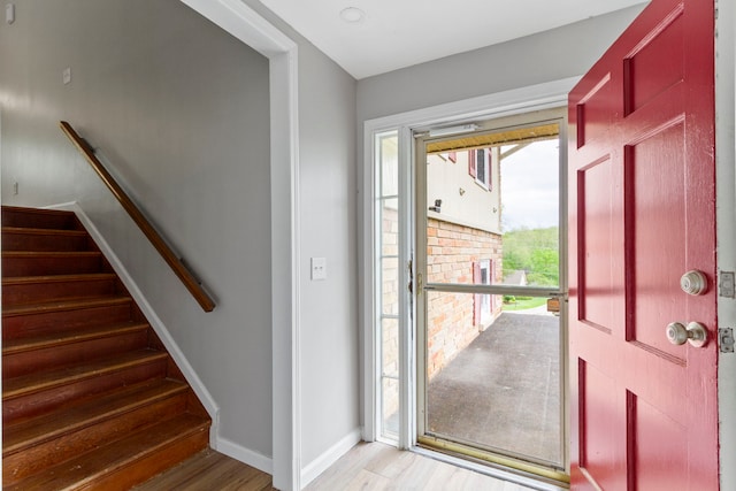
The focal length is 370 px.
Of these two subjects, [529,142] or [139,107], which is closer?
[529,142]

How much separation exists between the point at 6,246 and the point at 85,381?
1.28 meters

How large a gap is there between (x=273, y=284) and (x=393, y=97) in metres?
1.34

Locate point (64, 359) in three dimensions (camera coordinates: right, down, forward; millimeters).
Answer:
(-1751, 658, 2141)

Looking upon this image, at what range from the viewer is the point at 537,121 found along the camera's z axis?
6.43 ft

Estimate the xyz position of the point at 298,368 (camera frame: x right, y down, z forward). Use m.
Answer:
(-0.35, 0.62, 1.87)

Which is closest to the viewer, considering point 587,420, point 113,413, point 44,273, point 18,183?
point 587,420

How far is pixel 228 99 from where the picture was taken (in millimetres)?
2133

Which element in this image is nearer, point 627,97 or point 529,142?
point 627,97

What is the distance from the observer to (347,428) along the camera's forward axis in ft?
7.41

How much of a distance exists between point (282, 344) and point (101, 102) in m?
2.60

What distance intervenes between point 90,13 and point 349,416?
3.76m

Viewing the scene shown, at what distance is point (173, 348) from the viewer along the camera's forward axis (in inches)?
94.8

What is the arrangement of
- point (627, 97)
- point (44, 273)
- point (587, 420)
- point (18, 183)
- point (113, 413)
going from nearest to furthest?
point (627, 97), point (587, 420), point (113, 413), point (44, 273), point (18, 183)

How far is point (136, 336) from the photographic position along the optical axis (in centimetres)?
249

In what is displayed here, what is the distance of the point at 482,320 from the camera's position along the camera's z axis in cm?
219

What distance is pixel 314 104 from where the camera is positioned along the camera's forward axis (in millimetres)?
2020

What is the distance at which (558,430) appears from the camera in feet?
6.47

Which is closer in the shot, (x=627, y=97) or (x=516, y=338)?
(x=627, y=97)

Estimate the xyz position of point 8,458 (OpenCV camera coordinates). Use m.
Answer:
(-1.54, 0.91, 1.58)

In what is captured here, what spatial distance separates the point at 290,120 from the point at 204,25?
1.00 meters

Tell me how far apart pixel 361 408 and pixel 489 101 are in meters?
1.97

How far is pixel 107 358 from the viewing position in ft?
7.61
